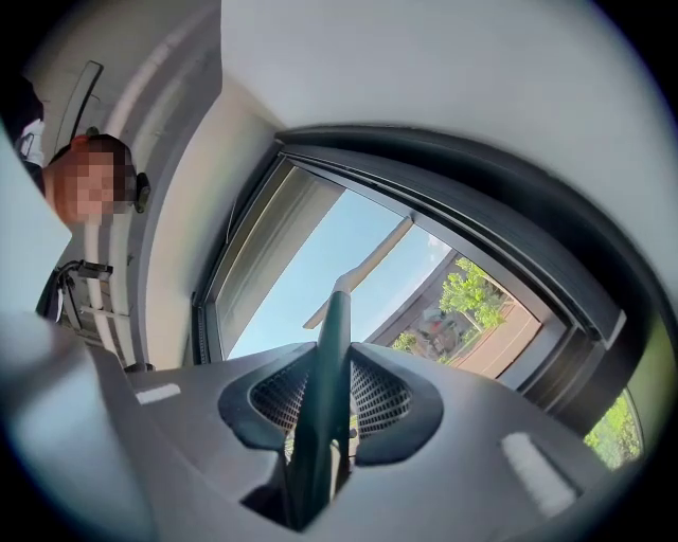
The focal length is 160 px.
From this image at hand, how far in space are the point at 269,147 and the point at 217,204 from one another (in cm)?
31.0

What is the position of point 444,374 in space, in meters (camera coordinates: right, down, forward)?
(0.052, 0.052, 0.062)

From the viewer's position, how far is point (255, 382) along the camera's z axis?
2.17 inches

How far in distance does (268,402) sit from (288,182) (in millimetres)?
680

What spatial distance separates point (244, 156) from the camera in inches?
19.12

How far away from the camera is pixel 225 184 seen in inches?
20.15

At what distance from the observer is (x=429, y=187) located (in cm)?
12.9

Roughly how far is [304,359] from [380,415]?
0.055m

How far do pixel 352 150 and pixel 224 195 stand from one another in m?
0.585

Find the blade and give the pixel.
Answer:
(368, 268)

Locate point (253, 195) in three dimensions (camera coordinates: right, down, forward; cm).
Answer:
(-29.5, -25.2, 49.4)

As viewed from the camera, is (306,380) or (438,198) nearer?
(306,380)

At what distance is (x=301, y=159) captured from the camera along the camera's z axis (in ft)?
1.265

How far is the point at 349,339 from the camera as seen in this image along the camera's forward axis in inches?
4.41

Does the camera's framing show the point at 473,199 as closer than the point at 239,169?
Yes

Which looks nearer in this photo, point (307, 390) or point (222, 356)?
point (307, 390)

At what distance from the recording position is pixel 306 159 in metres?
0.342

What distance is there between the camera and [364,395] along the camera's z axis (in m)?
0.084

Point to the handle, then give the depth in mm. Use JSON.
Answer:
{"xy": [324, 398], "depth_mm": 77}
